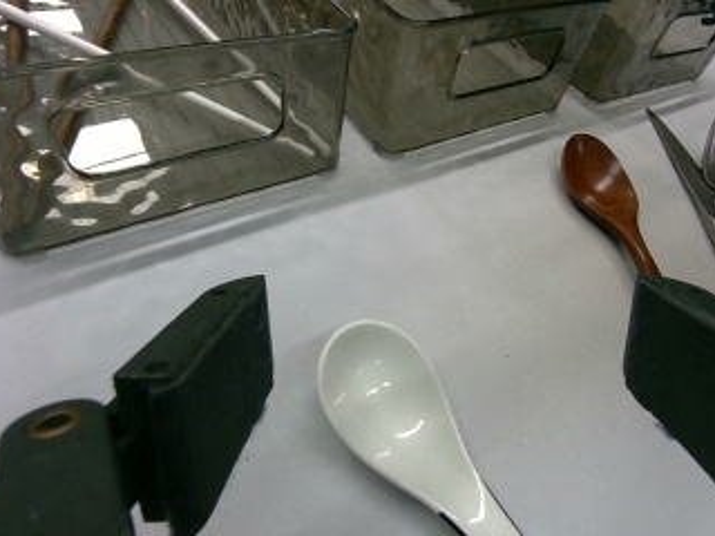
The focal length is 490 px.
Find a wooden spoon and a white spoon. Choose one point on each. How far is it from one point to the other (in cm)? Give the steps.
Wooden spoon: at (599, 186), depth ≈ 26.8 cm
White spoon: at (385, 407), depth ≈ 16.8 cm
Difference in the image plane ≈ 14.7 cm
Depth difference = 26.8 − 16.8 = 10.0 cm
Distance = √(difference in the image plane² + depth difference²) = √(14.7² + 10.0²) = 17.8 cm
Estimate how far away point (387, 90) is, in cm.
24.2
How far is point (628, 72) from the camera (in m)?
0.336
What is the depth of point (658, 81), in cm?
37.3
